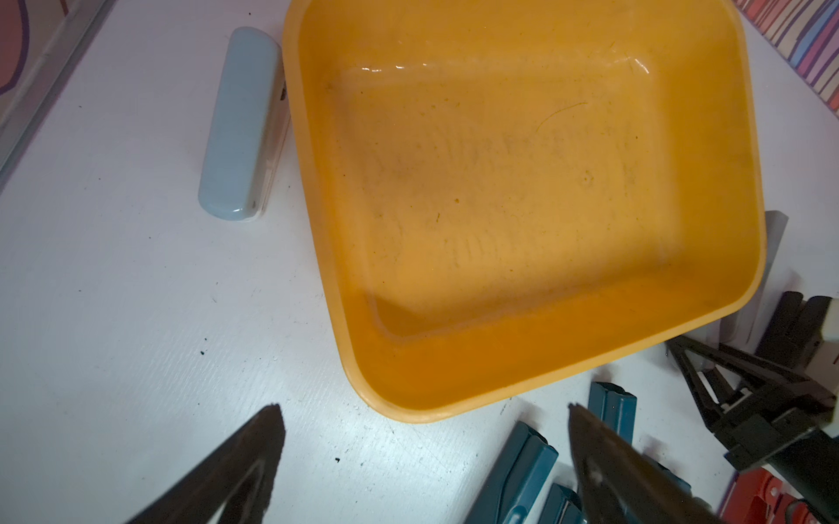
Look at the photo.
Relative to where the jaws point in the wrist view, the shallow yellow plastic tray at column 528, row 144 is 5.4 centimetres up.
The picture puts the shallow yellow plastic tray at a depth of 26.4 centimetres.
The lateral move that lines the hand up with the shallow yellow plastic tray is 9.8 centimetres right.
